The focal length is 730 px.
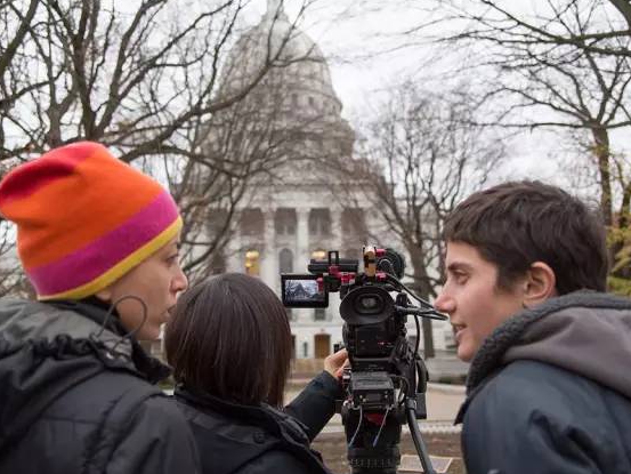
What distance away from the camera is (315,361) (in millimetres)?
48130

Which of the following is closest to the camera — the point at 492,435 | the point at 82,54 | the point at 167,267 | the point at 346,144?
the point at 492,435

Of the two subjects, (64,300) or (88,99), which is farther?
(88,99)

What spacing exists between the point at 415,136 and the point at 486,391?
2535 centimetres

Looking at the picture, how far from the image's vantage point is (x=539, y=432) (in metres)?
1.39

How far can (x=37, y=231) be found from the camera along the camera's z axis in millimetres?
1643

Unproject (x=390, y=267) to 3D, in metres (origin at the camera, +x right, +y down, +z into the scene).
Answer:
(0.31, 0.13, 2.99)

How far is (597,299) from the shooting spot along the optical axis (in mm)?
1569

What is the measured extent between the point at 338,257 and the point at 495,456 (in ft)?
5.37

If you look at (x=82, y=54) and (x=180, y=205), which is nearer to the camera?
(x=82, y=54)

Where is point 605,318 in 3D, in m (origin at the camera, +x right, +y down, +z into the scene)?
(0.60, 0.17, 1.52)

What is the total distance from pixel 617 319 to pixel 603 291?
0.29 metres

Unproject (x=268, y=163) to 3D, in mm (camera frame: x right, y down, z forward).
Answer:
(-1075, -1678, 16814)

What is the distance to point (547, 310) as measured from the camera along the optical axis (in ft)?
5.07

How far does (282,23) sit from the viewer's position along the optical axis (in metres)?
13.0

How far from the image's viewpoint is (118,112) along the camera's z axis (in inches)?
467

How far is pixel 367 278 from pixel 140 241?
1.22 metres

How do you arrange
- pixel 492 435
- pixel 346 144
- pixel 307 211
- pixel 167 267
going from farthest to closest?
1. pixel 307 211
2. pixel 346 144
3. pixel 167 267
4. pixel 492 435

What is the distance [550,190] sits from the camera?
183 centimetres

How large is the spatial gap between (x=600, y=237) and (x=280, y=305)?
98 centimetres

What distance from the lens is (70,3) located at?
28.5 feet

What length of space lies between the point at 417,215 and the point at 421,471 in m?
23.6

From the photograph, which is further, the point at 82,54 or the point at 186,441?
the point at 82,54
